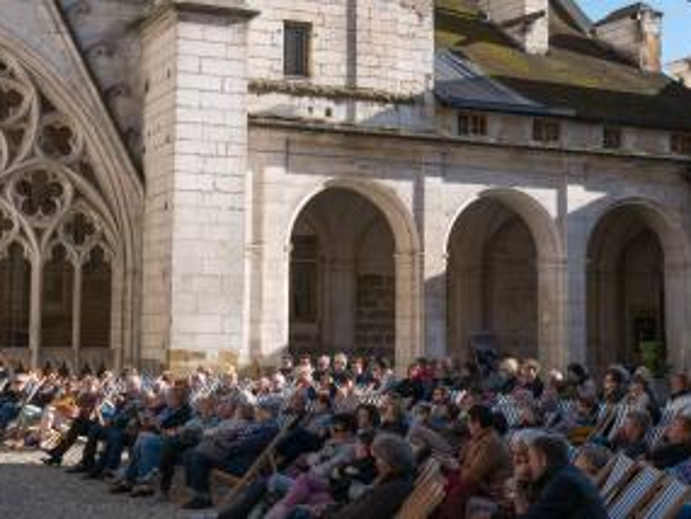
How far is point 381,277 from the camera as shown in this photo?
896 inches

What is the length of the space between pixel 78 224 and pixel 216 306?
2.59 m

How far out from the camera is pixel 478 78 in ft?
70.8

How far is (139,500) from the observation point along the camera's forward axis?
35.8 feet

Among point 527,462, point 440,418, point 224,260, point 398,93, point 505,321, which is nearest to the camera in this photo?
point 527,462

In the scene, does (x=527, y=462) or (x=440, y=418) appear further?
(x=440, y=418)

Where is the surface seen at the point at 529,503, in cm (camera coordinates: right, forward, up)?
(89, 629, -117)

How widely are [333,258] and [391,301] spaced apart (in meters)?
1.33

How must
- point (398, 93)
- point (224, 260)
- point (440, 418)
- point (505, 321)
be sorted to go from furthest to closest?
point (505, 321) > point (398, 93) > point (224, 260) > point (440, 418)

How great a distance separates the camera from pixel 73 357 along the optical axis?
17880mm

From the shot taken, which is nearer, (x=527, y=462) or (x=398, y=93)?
(x=527, y=462)

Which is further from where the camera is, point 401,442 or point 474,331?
point 474,331

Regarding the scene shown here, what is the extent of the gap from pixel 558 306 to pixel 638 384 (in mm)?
8790

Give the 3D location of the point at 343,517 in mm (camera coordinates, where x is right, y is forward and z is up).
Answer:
(-13, 7307, -1440)

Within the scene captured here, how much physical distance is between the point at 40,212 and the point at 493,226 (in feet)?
30.6

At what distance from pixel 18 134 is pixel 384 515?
11.8m

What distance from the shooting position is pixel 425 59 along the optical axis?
67.8 feet

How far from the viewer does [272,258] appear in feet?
59.3

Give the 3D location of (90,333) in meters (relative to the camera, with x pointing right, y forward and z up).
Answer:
(-3.57, 18.44, -1.04)

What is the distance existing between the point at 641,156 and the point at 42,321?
31.4ft

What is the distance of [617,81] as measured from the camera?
24.5 metres

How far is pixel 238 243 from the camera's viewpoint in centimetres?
1691

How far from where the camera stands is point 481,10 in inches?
1103
